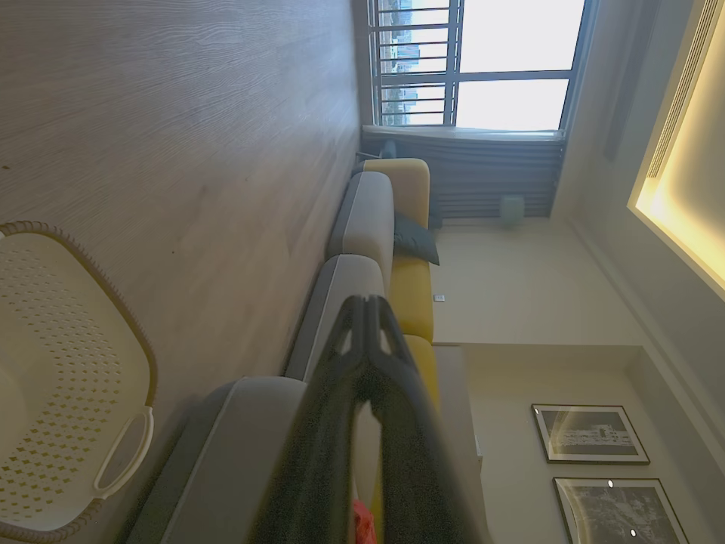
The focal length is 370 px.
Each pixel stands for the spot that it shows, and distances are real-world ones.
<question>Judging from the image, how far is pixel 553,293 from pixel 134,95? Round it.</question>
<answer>11 ft.</answer>
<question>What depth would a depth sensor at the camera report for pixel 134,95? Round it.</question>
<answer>2 ft.</answer>
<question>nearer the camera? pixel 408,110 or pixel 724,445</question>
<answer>Pixel 724,445.</answer>
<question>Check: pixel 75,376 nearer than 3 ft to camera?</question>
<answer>Yes.</answer>
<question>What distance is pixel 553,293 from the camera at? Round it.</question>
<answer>11 ft.</answer>
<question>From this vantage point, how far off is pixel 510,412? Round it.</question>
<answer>9 ft.</answer>
